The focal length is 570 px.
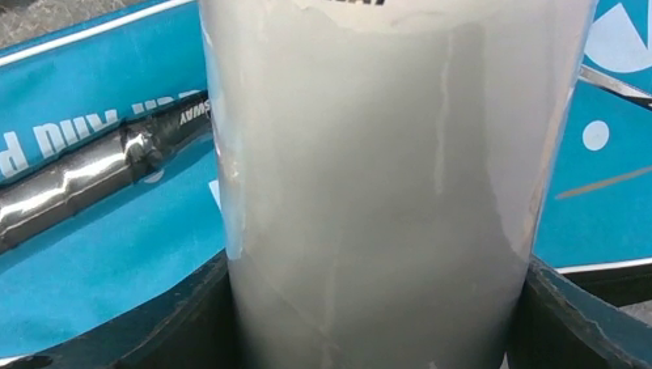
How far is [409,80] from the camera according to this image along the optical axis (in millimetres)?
74

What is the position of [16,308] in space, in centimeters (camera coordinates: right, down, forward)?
(-12.8, 5.2, 24.7)

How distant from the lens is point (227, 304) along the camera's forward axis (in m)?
0.12

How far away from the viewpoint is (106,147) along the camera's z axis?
22.5 centimetres

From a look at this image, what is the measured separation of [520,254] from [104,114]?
19.5 centimetres

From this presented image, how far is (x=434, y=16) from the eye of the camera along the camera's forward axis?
2.74 inches

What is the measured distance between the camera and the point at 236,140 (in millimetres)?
91

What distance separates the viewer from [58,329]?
0.25m

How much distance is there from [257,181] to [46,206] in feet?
0.53

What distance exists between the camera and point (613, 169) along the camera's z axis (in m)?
0.29

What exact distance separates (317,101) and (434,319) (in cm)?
4.4

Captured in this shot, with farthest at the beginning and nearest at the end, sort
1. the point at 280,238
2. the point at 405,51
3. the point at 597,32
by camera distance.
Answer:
the point at 597,32
the point at 280,238
the point at 405,51

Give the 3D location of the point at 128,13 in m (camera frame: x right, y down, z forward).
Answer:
(-0.080, -0.070, 0.241)

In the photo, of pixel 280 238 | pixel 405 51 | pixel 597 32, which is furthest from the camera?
pixel 597 32

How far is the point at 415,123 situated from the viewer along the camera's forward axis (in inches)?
3.04

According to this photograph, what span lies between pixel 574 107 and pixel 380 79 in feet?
0.78

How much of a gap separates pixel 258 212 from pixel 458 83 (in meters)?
0.04

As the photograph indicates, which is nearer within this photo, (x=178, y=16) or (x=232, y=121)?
(x=232, y=121)

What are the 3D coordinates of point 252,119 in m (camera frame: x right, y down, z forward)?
(-0.011, -0.010, 0.086)

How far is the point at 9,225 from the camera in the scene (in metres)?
0.22

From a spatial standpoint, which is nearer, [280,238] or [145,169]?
[280,238]

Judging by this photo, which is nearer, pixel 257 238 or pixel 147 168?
pixel 257 238

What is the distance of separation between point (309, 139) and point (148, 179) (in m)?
0.18
